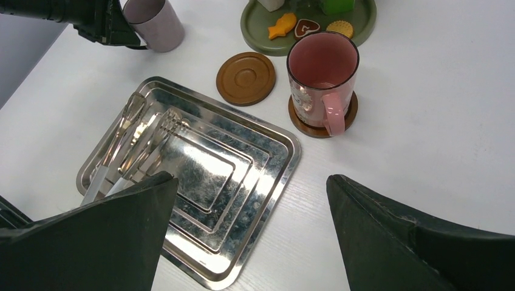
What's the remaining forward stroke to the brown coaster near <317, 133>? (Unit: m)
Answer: ~0.192 meters
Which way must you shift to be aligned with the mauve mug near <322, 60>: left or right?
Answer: right
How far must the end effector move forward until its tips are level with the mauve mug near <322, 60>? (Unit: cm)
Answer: ~22.6 centimeters
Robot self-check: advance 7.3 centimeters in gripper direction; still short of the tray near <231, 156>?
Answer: yes
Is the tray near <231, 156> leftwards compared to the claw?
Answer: yes
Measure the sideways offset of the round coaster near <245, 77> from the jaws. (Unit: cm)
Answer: left 1.6 centimeters
